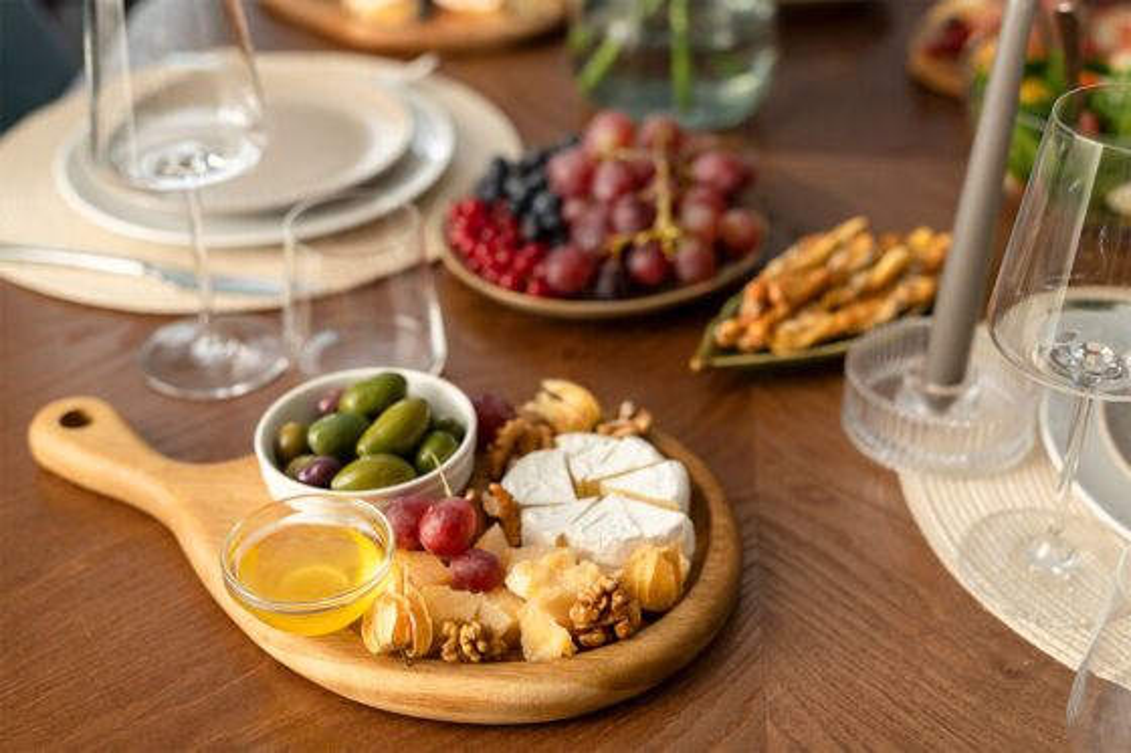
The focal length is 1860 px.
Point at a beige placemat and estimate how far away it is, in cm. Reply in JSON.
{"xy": [984, 501], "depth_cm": 95.4}
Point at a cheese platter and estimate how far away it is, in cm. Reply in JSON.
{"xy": [532, 568], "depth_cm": 85.8}
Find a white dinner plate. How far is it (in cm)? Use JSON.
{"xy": [271, 223], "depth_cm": 118.1}
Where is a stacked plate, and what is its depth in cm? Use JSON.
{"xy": [293, 162], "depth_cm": 124.4}
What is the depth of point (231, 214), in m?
1.181
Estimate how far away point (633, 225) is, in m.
1.093
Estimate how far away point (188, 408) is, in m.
1.040
